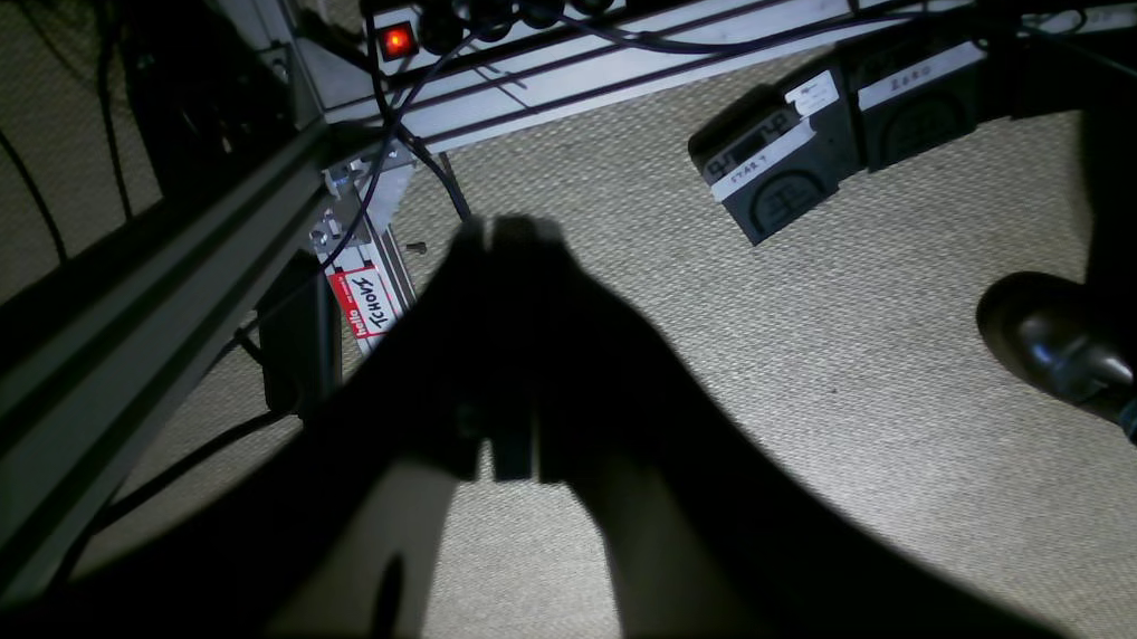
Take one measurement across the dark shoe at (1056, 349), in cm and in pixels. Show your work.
Physical size ≈ 10.5 cm
Endpoints: (1037, 388), (1086, 290)
Apparent size = √((1086 - 1037)² + (388 - 290)²) = 110 px
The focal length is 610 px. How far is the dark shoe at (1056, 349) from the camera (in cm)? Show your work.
Distance from the camera = focal length · physical size / apparent size = 610 · 10.5 / 110 = 58.2 cm
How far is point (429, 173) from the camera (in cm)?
58.8
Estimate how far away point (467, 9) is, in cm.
47.8
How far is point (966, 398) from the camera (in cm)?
71.8
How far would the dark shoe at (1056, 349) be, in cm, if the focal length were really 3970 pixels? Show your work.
Distance from the camera = focal length · physical size / apparent size = 3970 · 10.5 / 110 = 379.0 cm
